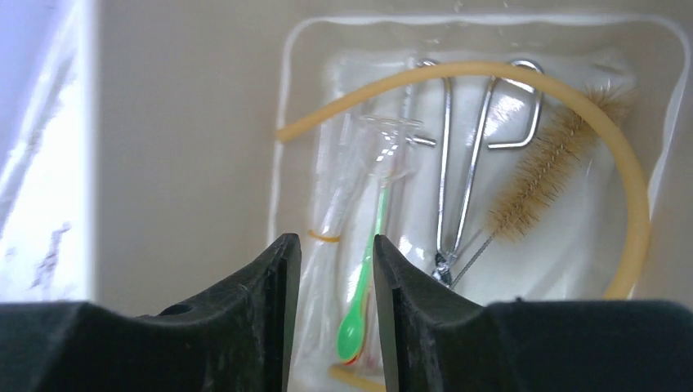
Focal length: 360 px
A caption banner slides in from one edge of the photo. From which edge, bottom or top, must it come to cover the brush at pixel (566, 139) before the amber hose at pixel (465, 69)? bottom
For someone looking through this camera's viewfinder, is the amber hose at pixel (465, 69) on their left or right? right
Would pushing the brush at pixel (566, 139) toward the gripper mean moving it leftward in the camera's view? yes
